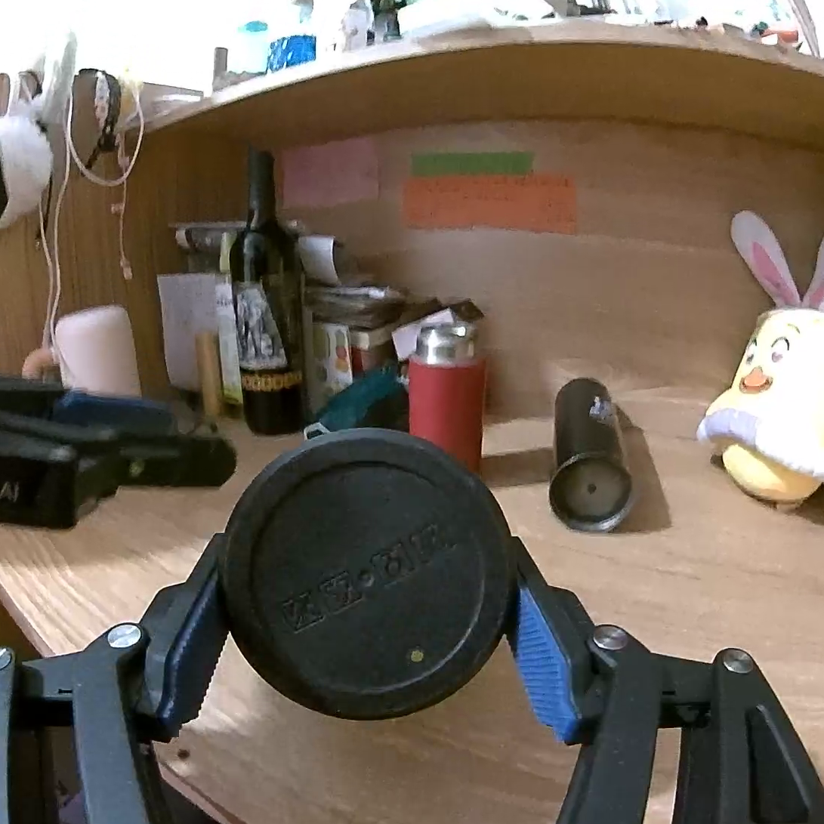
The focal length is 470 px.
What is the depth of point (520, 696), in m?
0.190
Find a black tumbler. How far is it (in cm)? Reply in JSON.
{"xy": [592, 485], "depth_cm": 30.2}
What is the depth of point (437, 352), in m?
0.343
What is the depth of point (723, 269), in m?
0.362
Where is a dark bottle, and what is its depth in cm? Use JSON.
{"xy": [265, 266], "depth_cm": 43.0}
